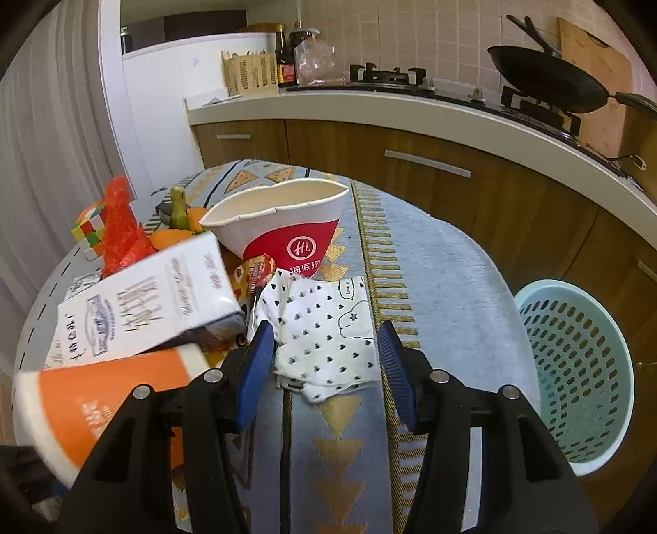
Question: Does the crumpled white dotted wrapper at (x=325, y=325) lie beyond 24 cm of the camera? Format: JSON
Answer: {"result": false}

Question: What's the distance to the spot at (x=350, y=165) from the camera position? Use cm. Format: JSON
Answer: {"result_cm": 44}

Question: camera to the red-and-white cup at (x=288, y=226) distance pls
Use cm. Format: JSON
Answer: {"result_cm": 16}

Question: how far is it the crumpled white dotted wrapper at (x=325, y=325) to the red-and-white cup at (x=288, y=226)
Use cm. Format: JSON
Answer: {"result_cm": 7}

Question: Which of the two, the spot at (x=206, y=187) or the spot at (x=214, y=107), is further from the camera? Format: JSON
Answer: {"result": "spot at (x=214, y=107)"}

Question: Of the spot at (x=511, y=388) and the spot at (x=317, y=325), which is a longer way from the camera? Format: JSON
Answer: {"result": "spot at (x=317, y=325)"}

